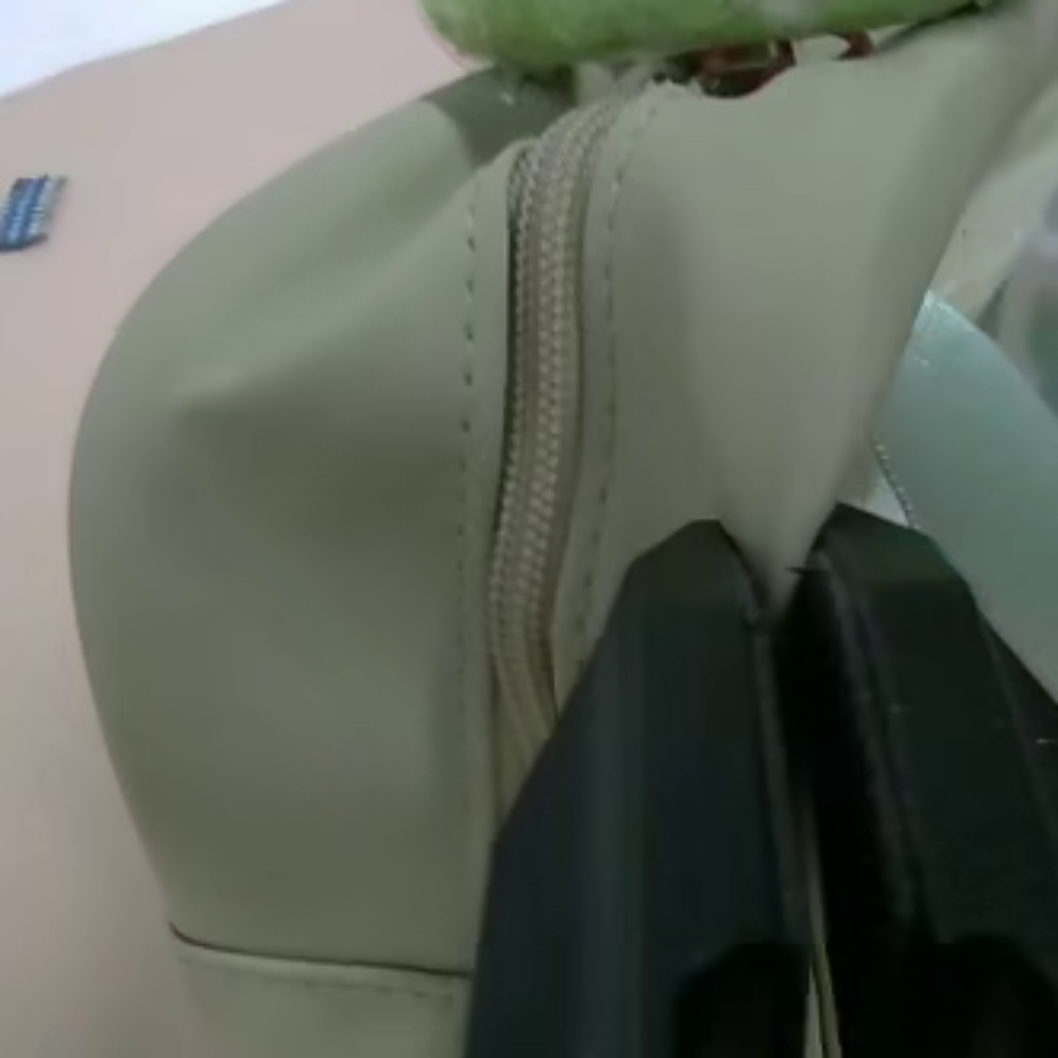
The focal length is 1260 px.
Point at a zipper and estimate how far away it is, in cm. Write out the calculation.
Pixel: (552, 173)
Edge pixels: (497, 755), (571, 112)
Apparent size = √((571 - 497)² + (755 - 112)²) = 647 px
Physical size ≈ 6.1 cm
Distance = focal length · physical size / apparent size = 1260 · 6.1 / 647 = 11.9 cm
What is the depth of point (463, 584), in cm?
11.5
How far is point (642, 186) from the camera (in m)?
0.110
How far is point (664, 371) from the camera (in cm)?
10.4
